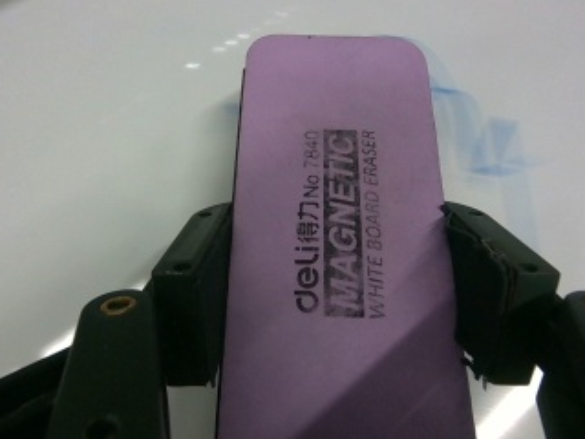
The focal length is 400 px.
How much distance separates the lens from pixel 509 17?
15.3 centimetres

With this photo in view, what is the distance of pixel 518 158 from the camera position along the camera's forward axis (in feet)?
0.428

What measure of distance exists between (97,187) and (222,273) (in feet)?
0.240

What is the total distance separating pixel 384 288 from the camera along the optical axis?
0.261 ft

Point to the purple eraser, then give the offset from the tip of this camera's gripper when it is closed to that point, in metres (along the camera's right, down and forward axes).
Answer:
(340, 227), offset (-0.001, -0.006, -0.029)

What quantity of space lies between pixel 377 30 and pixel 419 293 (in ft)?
0.372

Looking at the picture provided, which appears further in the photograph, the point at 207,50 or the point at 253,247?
the point at 207,50

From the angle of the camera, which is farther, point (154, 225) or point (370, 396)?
point (154, 225)

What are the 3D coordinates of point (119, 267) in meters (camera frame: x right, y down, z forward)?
(-0.052, 0.015, 0.119)

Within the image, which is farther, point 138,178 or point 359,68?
point 138,178

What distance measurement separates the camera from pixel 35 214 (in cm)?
12.6

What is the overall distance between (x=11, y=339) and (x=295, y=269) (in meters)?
0.089

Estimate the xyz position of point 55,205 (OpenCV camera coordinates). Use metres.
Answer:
(-0.075, -0.004, 0.127)

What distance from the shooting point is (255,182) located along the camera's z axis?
8.8cm

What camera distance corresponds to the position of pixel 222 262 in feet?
0.259

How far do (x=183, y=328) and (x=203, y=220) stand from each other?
0.025 m

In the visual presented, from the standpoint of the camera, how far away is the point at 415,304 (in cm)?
7.9

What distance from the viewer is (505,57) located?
0.478 ft
